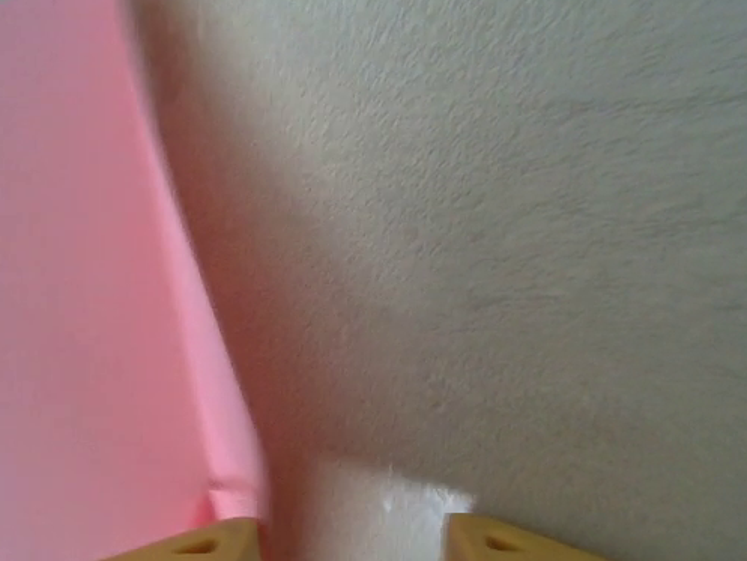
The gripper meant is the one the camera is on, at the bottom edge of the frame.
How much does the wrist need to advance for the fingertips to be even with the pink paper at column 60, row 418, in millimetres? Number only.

39

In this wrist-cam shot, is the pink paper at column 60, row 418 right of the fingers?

no

